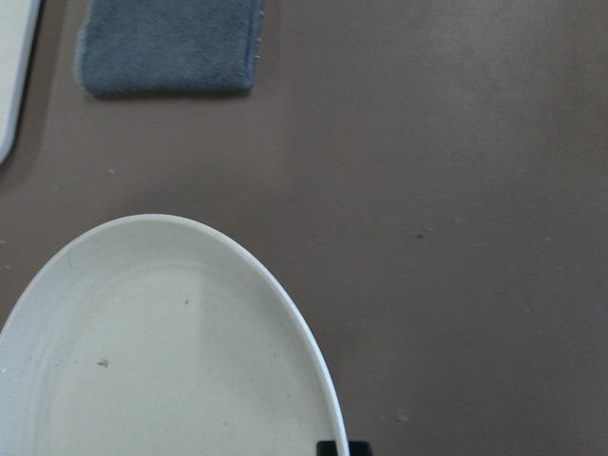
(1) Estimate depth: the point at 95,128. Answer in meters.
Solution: ~0.30 m
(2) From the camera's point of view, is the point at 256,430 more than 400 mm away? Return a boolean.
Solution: False
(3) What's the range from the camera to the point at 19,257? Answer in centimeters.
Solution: ~30 cm
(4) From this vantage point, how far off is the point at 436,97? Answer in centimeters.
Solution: ~25 cm
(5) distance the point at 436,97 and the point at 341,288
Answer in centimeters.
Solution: ~12 cm
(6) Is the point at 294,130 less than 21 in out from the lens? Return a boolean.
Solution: True
